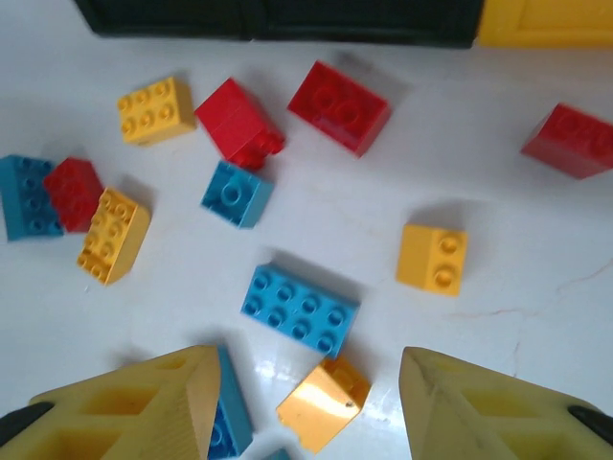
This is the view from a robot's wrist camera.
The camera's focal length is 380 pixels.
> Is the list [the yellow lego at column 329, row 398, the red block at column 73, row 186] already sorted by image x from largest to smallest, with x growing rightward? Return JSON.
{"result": "yes"}
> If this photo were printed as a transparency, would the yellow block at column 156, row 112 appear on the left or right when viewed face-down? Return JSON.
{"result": "right"}
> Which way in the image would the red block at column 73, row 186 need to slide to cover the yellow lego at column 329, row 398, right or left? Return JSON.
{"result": "right"}
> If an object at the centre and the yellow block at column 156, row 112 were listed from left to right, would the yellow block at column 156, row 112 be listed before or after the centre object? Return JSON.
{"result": "before"}
